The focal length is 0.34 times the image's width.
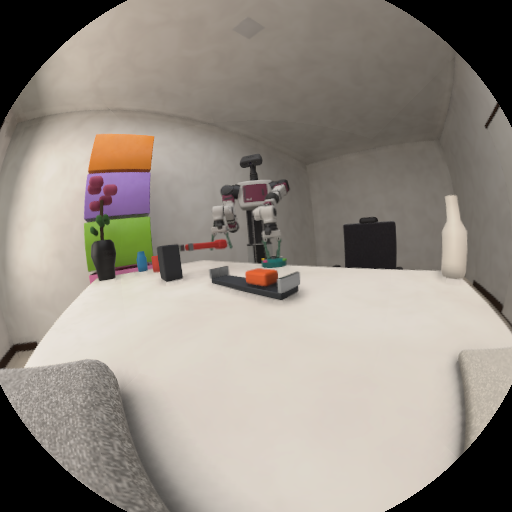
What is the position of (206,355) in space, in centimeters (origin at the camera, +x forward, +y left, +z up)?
(18.5, 6.2, -12.4)

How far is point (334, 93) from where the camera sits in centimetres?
150.6

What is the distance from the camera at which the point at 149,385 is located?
0.12m

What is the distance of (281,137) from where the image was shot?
9.609 ft

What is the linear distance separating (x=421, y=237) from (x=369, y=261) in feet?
10.40

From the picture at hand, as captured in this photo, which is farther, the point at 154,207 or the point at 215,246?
the point at 154,207

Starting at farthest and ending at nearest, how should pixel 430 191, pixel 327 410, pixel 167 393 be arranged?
pixel 430 191 → pixel 167 393 → pixel 327 410

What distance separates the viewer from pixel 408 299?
0.24m

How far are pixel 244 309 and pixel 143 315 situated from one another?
22.4 cm

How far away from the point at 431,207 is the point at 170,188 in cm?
496.6

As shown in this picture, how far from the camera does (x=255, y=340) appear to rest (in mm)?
217

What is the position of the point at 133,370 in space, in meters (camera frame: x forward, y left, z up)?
(0.137, 0.146, -0.136)

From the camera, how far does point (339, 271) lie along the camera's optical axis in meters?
0.56

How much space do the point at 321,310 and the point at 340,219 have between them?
437.9cm

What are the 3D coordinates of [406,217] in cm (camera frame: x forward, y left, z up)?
(276.5, -337.4, 86.3)

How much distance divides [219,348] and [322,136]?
3.96m

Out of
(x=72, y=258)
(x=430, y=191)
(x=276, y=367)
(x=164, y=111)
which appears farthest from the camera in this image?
(x=430, y=191)

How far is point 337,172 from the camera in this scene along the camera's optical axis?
3.81m

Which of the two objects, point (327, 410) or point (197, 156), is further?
point (197, 156)

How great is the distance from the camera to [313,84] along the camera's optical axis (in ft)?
4.58

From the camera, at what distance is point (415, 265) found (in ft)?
8.94

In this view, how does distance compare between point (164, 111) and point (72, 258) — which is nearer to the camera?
point (72, 258)

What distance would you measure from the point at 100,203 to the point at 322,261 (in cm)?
477.9
